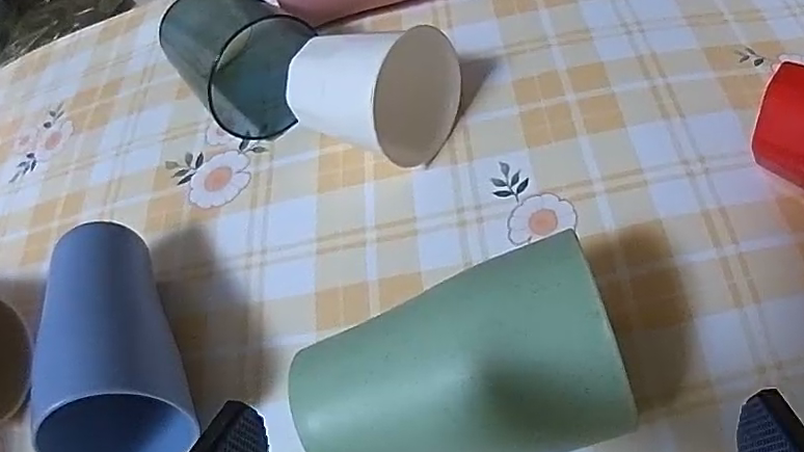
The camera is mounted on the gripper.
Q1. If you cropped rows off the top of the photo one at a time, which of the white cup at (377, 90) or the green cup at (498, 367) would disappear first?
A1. the white cup

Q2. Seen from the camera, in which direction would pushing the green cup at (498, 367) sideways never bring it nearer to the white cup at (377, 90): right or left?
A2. right

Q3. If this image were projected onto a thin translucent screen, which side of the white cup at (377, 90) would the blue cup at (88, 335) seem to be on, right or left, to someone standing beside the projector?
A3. left

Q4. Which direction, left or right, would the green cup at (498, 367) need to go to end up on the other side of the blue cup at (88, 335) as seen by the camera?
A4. left

